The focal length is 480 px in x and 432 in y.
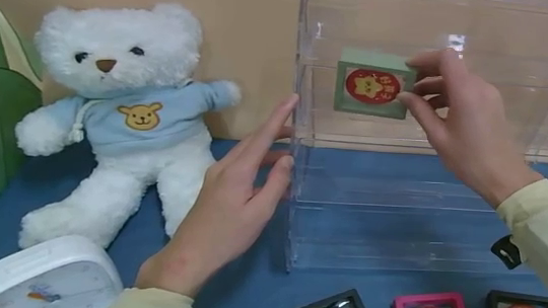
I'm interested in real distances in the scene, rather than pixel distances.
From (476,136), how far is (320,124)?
296 mm

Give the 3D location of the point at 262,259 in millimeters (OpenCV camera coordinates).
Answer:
(-9, 123, 543)

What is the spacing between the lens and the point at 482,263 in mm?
505

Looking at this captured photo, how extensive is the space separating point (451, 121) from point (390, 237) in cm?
22.8

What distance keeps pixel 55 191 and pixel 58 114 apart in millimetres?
123

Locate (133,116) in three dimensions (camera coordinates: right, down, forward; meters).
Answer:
(-0.139, -0.044, 0.560)

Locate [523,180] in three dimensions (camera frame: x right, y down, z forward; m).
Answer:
(0.196, 0.025, 0.351)

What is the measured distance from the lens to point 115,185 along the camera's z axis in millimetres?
575

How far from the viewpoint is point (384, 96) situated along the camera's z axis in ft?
1.431

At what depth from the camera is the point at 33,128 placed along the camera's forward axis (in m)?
0.568

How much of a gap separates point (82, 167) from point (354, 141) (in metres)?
0.321

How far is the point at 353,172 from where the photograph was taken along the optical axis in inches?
24.01

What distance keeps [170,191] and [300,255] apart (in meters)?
0.158

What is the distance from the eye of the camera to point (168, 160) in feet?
1.926

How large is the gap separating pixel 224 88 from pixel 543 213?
1.278 feet

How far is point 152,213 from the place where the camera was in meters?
0.594

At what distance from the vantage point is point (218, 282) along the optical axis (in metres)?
0.533

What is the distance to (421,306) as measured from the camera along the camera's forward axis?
46.9 centimetres
